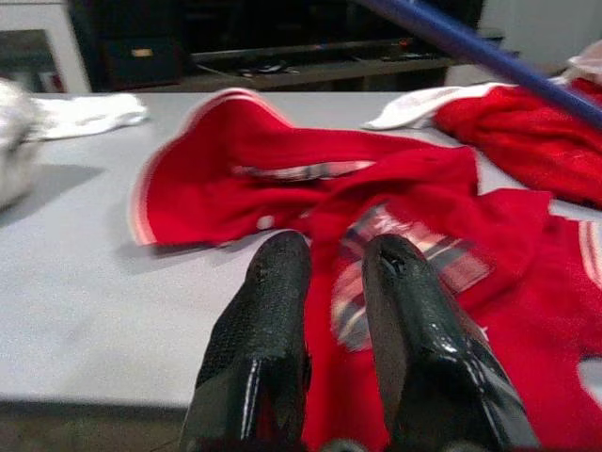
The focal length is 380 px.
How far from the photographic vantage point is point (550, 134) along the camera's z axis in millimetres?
403

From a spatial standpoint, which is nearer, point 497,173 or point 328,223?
point 328,223

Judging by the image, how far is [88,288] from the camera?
0.858ft

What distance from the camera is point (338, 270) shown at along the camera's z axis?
233 mm

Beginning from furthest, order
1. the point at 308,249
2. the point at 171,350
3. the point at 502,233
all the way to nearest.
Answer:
the point at 502,233, the point at 171,350, the point at 308,249

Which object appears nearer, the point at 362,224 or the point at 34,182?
the point at 362,224

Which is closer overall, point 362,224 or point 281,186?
point 362,224

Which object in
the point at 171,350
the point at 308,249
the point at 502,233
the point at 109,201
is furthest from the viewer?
the point at 109,201

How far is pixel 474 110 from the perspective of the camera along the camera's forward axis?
493 millimetres

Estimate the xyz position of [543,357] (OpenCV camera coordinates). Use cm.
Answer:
(11.4, 6.2, 18.4)

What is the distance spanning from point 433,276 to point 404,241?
0.048 feet

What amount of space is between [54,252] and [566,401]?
1.121 feet

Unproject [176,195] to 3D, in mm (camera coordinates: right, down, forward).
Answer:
(-108, -27, 322)

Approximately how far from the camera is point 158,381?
0.20 metres

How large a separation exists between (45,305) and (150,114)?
1.660ft

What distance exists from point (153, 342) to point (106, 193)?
0.23m

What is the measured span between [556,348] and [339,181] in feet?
0.55

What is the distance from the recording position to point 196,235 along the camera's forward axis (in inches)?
11.61

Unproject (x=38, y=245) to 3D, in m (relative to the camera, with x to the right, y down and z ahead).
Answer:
(-0.215, 0.014, 0.308)

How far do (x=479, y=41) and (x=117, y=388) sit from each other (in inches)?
8.59

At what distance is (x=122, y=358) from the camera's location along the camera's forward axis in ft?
0.70

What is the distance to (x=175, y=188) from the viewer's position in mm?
323

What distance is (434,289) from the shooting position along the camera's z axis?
0.07 m
